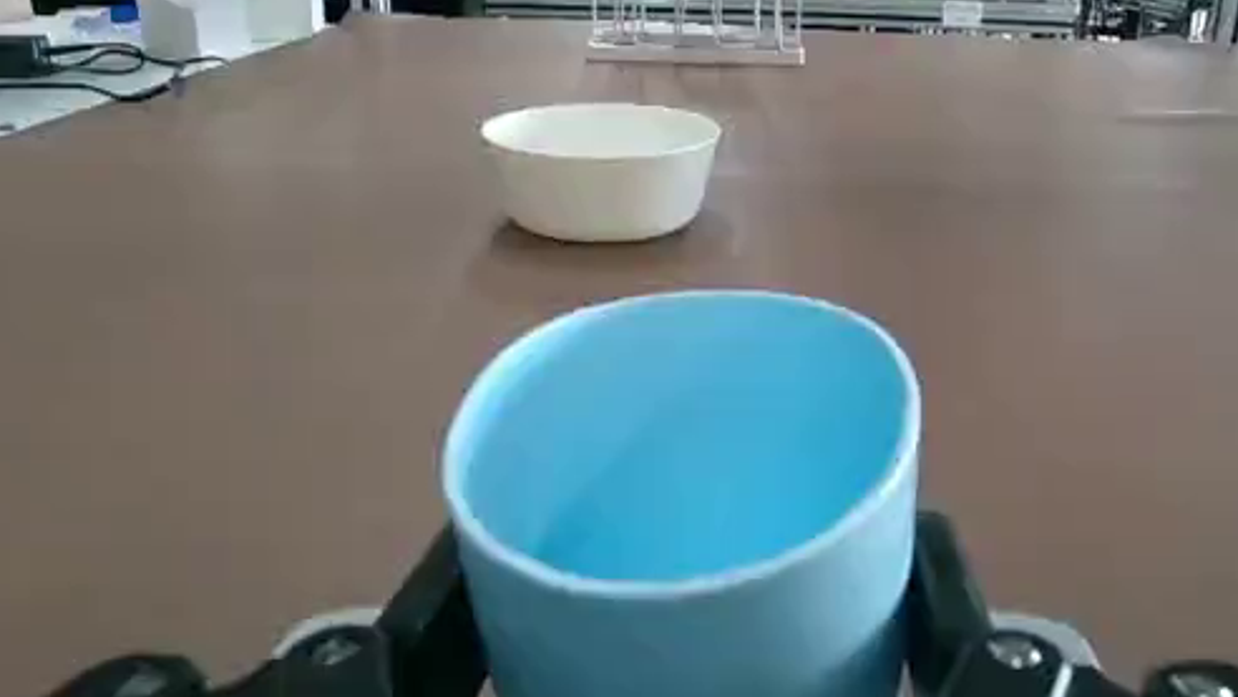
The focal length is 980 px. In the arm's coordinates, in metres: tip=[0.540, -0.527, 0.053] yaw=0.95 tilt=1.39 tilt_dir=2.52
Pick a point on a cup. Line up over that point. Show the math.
Cup: pixel (685, 532)
Where the gripper would land: below the image
Gap right in the image ≈ -0.005 m
Gap up in the image ≈ 0.020 m
Image right, in the arm's axes = (cos(yaw), sin(yaw)) = (cos(0.95), sin(0.95)) = (0.582, 0.813)
Image up, in the arm's axes = (-sin(yaw), cos(yaw)) = (-0.813, 0.582)
Move = gap right × image right + gap up × image up = -0.005 × (0.582, 0.813) + 0.020 × (-0.813, 0.582) = (-0.019, 0.008) m
Goal = tip + move = (0.540, -0.527) + (-0.019, 0.008) = (0.521, -0.519) m
Length of the move = √((-0.019)² + 0.008²) = 0.021 m
Lined up already (within 0.02 m)? 0.021 ≥ 0.02, so no
